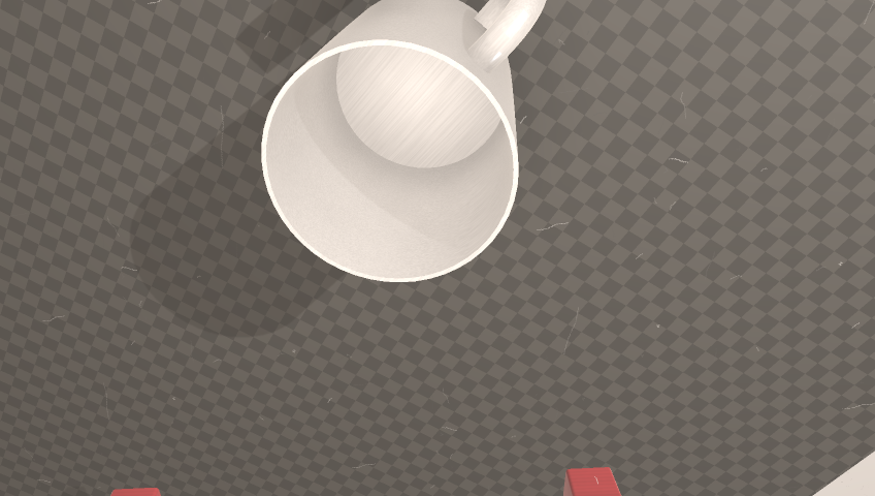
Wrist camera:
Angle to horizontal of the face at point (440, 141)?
0 degrees.
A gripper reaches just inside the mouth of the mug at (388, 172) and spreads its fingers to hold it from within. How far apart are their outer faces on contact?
7.7 cm.
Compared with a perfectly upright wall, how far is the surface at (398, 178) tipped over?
1 degree.
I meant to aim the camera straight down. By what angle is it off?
30 degrees.
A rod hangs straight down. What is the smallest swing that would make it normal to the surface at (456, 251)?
90 degrees.
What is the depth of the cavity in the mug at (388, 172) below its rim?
9.7 cm.
